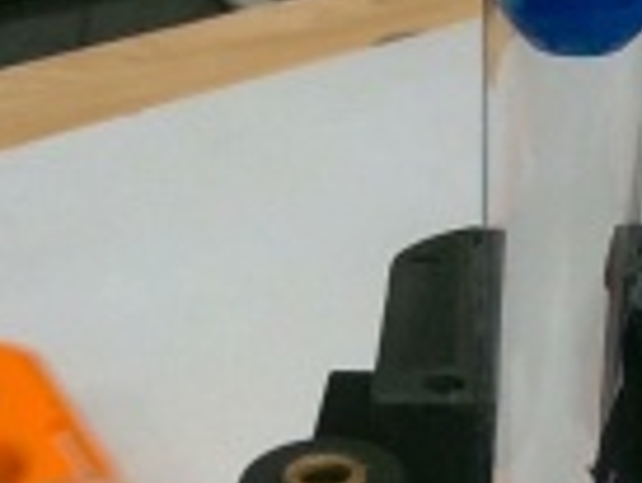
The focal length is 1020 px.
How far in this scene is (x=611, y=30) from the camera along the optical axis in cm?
6.3

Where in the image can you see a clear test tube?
(569, 302)

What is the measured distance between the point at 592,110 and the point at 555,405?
25mm

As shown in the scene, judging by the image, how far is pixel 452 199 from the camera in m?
0.36

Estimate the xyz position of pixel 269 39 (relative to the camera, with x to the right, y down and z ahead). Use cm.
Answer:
(-2.3, -9.7, 50.3)

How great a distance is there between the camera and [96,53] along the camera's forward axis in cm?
48.9

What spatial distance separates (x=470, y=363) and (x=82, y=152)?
1.060 feet

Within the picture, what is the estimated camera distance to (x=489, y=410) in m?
0.08

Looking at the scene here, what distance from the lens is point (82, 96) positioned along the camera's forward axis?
0.46 m

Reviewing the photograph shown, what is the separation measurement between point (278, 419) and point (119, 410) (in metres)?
0.04

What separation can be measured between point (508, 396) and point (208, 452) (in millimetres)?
201

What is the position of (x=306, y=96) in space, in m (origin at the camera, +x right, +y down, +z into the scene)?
(-0.004, -0.059, 0.419)

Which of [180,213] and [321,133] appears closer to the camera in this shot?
[180,213]

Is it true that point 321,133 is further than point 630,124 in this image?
Yes

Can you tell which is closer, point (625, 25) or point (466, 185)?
point (625, 25)

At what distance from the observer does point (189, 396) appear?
0.29 m

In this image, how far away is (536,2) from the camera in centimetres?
6.4

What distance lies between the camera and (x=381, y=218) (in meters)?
0.35
